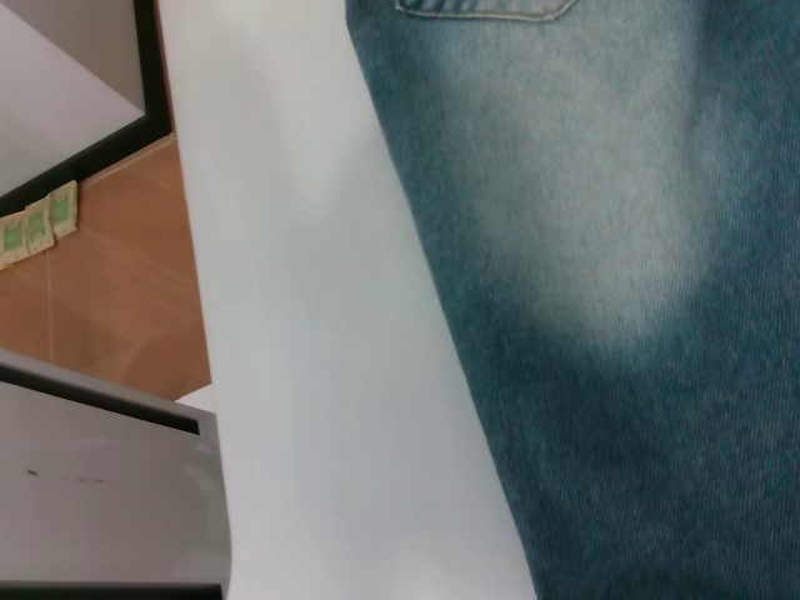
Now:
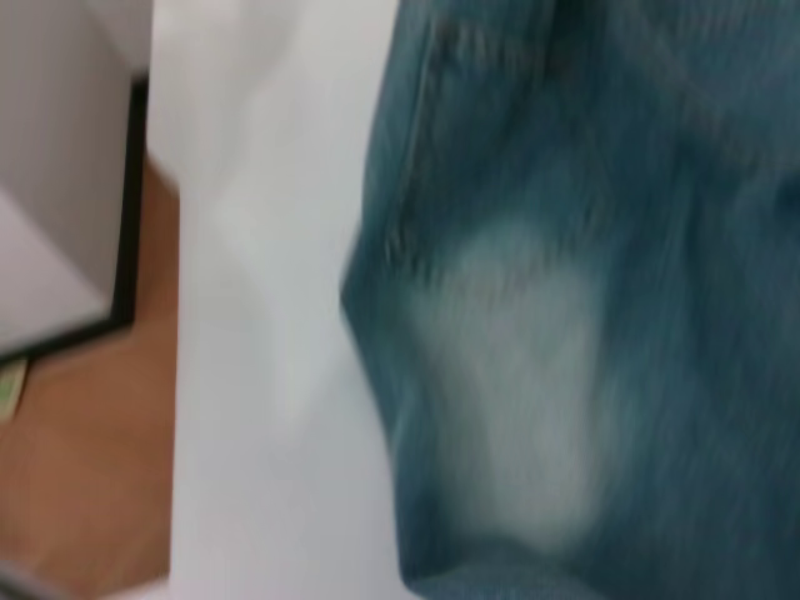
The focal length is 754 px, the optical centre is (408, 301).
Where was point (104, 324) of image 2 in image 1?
[142, 129]
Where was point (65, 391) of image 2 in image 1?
[118, 199]
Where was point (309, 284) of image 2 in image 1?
[312, 38]
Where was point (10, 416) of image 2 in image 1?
[73, 228]
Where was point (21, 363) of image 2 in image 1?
[70, 175]
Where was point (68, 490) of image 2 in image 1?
[142, 294]
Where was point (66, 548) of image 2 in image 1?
[152, 347]
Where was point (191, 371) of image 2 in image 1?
[192, 164]
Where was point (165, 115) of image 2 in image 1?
out of view
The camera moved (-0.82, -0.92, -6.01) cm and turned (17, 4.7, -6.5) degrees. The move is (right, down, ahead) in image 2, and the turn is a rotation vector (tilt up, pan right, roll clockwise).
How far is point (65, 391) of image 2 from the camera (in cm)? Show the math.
Match in image 1: (118, 199)
Lens distortion: small
With the camera's turn undone = (118, 199) rotated by (-17, -4.7, 6.5) degrees = (46, 387)
Parallax in x = 46 - 65 = -19 px
Pixels from centre = 46 - 408 = -362 px
Depth = (focal length * move right - pixels from centre * move ahead) / parallax = (754 * (-0.82) - (-362) * (-6.01)) / (-19) = (-618.28 - 2175.62) / (-19) = -2793.9 / (-19) = 147.0 cm
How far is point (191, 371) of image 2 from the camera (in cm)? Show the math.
Match in image 1: (192, 164)
Lens distortion: small
With the camera's turn undone = (192, 164) rotated by (-17, -4.7, 6.5) degrees = (131, 361)
Parallax in x = 131 - 191 = -60 px
Pixels from centre = 131 - 408 = -277 px
Depth = (focal length * move right - pixels from centre * move ahead) / parallax = (754 * (-0.82) - (-277) * (-6.01)) / (-60) = (-618.28 - 1664.77) / (-60) = -2283.05 / (-60) = 38.1 cm
